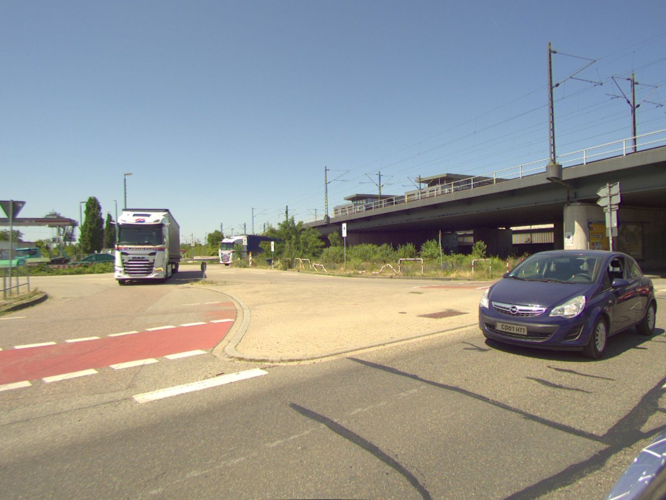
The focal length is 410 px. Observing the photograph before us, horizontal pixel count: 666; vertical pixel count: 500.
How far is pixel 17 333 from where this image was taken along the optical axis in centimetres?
765

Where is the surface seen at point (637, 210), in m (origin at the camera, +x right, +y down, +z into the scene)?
(23.20, -2.91, 31.97)

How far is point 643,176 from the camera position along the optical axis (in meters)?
25.5

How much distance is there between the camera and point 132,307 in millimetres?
11558

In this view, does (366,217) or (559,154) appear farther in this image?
(366,217)

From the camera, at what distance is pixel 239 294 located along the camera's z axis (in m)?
15.3

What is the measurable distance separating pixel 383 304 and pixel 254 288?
763 centimetres

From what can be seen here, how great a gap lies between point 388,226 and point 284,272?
3505cm

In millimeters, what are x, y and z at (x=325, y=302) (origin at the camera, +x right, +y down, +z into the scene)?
(-221, 1512, 12315)

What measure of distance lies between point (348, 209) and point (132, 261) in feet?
137

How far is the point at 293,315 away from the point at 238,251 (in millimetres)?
45161

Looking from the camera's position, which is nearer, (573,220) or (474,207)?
(573,220)

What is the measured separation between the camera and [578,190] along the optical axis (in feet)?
96.1

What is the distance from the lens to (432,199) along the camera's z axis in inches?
1633

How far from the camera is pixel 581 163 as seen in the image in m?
27.8

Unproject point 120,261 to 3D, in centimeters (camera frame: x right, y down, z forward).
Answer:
(-1106, 59, 2125)

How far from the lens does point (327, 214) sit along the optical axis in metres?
67.3

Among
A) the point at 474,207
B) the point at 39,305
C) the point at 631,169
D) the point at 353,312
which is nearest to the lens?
the point at 353,312

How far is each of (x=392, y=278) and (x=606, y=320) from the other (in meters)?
19.5

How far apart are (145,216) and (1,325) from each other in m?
14.2

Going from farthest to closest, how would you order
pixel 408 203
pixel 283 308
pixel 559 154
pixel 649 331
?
1. pixel 408 203
2. pixel 559 154
3. pixel 283 308
4. pixel 649 331

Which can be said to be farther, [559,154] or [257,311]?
[559,154]

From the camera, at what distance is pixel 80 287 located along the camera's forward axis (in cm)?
2013
